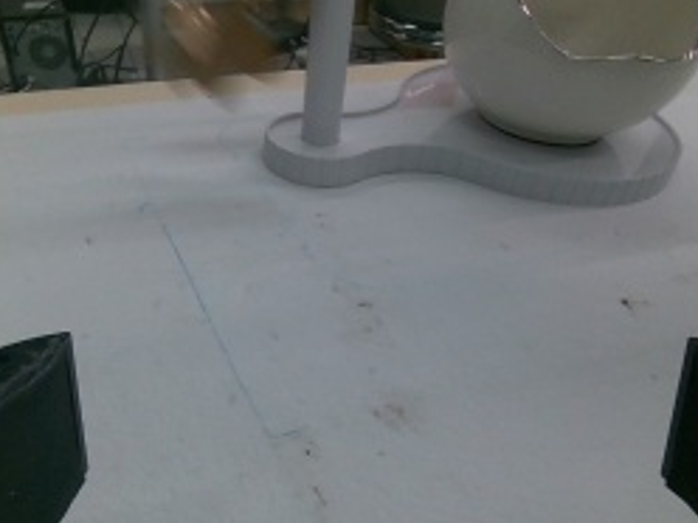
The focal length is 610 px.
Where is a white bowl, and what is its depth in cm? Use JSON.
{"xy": [572, 57], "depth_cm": 28.5}
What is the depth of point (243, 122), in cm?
36.3
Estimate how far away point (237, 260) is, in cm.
26.4
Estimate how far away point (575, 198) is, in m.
0.321
